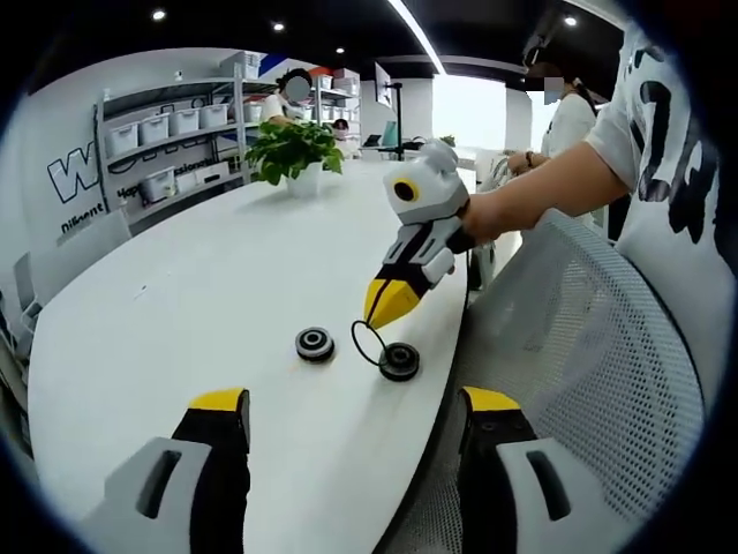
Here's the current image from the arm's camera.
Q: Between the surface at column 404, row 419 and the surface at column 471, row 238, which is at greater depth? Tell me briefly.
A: My answer is the surface at column 471, row 238.
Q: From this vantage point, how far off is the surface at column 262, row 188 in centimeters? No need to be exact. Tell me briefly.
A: 105 centimetres, roughly.
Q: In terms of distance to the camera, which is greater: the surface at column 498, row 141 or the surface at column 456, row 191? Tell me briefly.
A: The surface at column 498, row 141 lies farther out.
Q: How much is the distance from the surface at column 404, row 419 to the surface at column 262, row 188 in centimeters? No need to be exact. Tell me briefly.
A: Roughly 115 centimetres in a straight line.
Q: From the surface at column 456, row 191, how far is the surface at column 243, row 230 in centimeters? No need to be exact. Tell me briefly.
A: Close to 58 centimetres.
